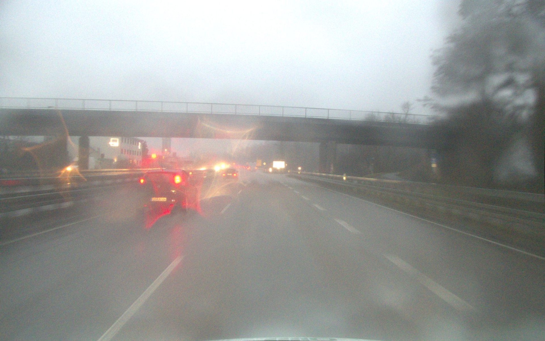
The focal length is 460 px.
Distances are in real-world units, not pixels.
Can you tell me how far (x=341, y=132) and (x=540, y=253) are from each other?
1669 inches

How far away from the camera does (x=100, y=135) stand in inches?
2099

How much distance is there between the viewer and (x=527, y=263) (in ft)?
26.4

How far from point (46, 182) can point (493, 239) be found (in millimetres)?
11869

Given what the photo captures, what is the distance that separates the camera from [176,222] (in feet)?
44.0

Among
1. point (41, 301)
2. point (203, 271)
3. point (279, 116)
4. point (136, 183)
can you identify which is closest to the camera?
point (41, 301)

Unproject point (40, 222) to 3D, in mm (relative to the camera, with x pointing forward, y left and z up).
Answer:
(11970, 6169, -1355)

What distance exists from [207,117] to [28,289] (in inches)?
1625

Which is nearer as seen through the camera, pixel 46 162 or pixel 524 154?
pixel 524 154

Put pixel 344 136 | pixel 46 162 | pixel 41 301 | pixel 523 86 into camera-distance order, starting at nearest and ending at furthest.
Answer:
1. pixel 41 301
2. pixel 523 86
3. pixel 344 136
4. pixel 46 162

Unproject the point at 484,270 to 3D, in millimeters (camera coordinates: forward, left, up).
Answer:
(7282, -3295, -1547)

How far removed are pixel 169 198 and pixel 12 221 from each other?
406cm

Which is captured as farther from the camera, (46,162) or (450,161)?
(46,162)

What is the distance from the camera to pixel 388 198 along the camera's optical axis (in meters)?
24.5

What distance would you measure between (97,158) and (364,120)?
33865 mm

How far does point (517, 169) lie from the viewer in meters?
24.7

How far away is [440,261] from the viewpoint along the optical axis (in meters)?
7.72

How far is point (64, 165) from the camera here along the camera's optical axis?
46.7 meters

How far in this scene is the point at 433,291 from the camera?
5918 mm

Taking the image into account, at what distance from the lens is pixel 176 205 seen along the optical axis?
13.7 m

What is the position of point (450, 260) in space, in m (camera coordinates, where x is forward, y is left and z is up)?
(8.02, -3.03, -1.54)

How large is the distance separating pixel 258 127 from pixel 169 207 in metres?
36.4
